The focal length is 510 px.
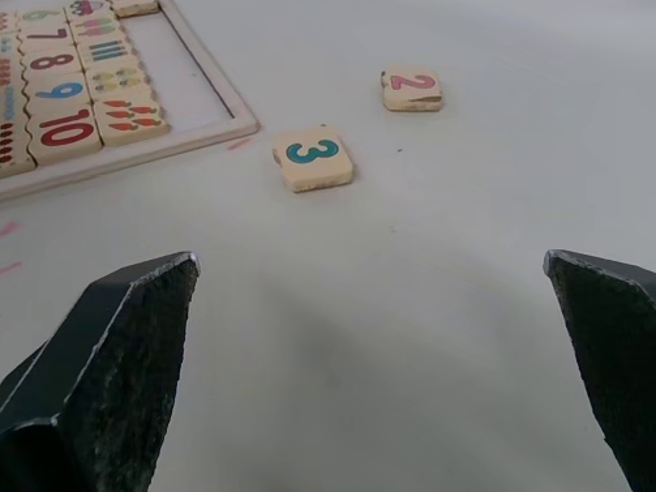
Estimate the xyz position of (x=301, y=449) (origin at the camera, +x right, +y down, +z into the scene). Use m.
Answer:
(-0.006, 0.050, 0.127)

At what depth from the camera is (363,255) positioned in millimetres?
178

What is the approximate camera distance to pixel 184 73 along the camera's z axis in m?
0.273

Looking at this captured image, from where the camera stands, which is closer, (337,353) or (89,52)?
(337,353)

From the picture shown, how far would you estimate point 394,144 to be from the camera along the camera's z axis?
0.230 metres

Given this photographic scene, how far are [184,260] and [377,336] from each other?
7.4cm

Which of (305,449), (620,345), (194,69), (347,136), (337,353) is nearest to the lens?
(620,345)

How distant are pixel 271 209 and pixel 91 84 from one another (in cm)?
13.7

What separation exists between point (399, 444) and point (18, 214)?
0.525 feet

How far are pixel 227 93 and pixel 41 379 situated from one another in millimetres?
217

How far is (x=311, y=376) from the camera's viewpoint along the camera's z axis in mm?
143

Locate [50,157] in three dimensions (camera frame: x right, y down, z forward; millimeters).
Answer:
(-116, -37, 213)

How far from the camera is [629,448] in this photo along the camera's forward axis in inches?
3.02

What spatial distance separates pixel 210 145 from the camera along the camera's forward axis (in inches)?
8.89

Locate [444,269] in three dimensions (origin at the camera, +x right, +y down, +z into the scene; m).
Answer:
(0.039, 0.008, 0.172)

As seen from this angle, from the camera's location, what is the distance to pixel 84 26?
315mm

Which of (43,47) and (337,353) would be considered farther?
(43,47)

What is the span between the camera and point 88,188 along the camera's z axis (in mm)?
203

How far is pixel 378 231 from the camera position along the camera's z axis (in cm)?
18.7

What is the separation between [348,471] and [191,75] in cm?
22.1

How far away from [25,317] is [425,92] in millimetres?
191

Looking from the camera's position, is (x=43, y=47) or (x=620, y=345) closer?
(x=620, y=345)

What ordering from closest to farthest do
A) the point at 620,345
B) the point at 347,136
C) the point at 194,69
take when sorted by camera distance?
1. the point at 620,345
2. the point at 347,136
3. the point at 194,69
